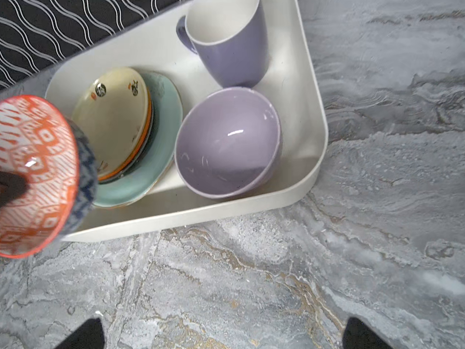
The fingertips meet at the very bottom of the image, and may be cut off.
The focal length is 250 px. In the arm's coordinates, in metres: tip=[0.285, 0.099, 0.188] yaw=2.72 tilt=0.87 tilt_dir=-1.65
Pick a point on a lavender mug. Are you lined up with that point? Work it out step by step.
Lavender mug: at (221, 28)
Going straight down, the gripper lands at: (283, 302)
Error right in the image ≈ -0.043 m
Error up in the image ≈ 0.295 m
Image right, in the arm's axes = (cos(yaw), sin(yaw)) = (cos(2.72), sin(2.72)) = (-0.912, 0.409)
Image up, in the arm's axes = (-sin(yaw), cos(yaw)) = (-0.409, -0.912)
Move = error right × image right + error up × image up = -0.043 × (-0.912, 0.409) + 0.295 × (-0.409, -0.912) = (-0.081, -0.287) m
New position = tip + move = (0.285, 0.099) + (-0.081, -0.287) = (0.204, -0.188) m
Distance to move = √((-0.081)² + (-0.287)²) = 0.298 m
Lined up (within 0.02 m)? 0.298 ≥ 0.02, so no
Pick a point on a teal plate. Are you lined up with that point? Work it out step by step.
Teal plate: at (121, 191)
Going straight down, the gripper lands at: (283, 302)
Error right in the image ≈ -0.199 m
Error up in the image ≈ 0.127 m
Image right, in the arm's axes = (cos(yaw), sin(yaw)) = (cos(2.72), sin(2.72)) = (-0.912, 0.409)
Image up, in the arm's axes = (-sin(yaw), cos(yaw)) = (-0.409, -0.912)
Move = error right × image right + error up × image up = -0.199 × (-0.912, 0.409) + 0.127 × (-0.409, -0.912) = (0.130, -0.197) m
New position = tip + move = (0.285, 0.099) + (0.130, -0.197) = (0.415, -0.098) m
Distance to move = √(0.130² + (-0.197)²) = 0.236 m
Lined up (within 0.02 m)? 0.236 ≥ 0.02, so no
